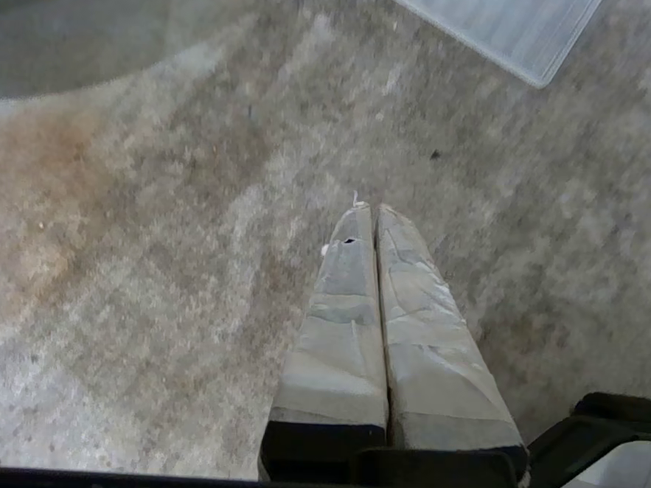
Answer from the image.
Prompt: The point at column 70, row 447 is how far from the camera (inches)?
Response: 22.6 in

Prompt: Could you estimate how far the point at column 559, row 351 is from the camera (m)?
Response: 0.593 m

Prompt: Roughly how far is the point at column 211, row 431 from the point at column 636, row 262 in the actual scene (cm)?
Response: 57.6 cm

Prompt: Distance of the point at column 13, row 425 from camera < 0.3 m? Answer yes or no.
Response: no

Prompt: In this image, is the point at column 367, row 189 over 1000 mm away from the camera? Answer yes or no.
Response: no

